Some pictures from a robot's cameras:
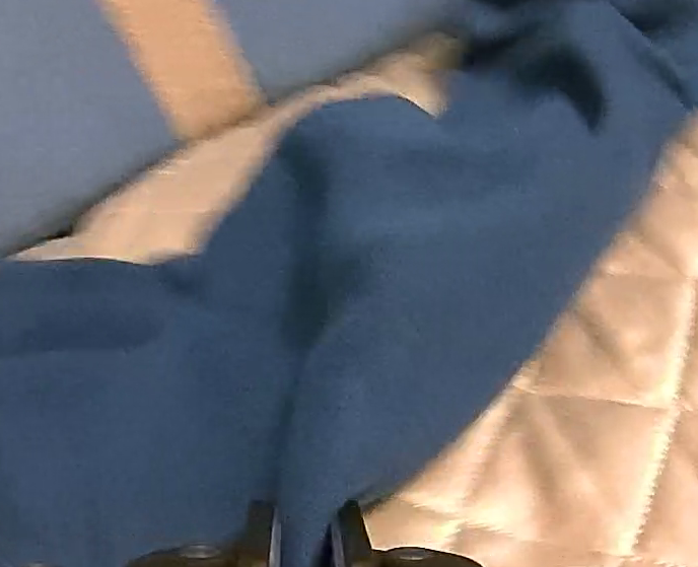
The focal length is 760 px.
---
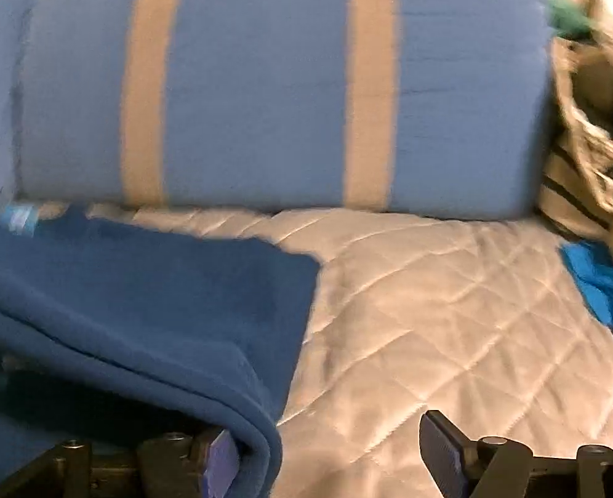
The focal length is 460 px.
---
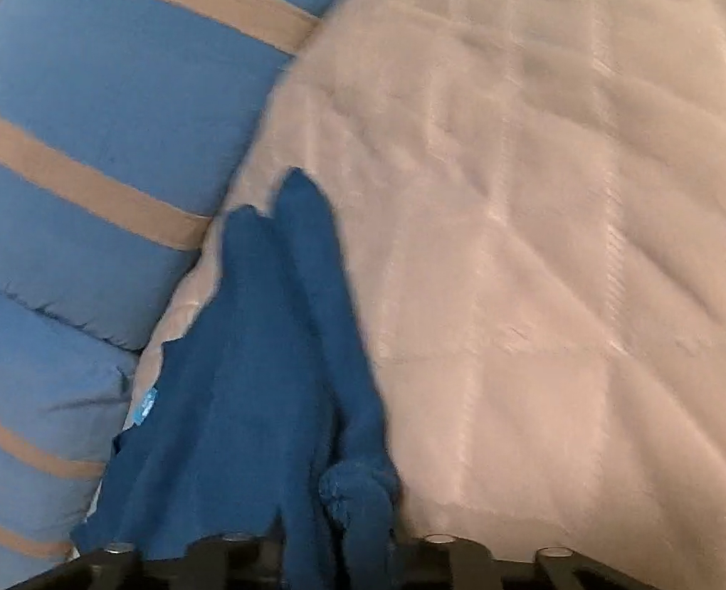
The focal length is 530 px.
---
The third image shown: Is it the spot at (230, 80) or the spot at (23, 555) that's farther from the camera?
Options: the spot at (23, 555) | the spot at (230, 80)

the spot at (23, 555)

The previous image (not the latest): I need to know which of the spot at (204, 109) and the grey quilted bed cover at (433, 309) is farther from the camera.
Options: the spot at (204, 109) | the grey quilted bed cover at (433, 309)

the spot at (204, 109)

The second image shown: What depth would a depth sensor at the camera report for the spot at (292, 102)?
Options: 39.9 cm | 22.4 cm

39.9 cm

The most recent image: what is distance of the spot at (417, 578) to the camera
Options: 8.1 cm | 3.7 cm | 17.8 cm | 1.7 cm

8.1 cm

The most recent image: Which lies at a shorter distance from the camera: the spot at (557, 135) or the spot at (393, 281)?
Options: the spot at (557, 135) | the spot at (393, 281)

the spot at (557, 135)

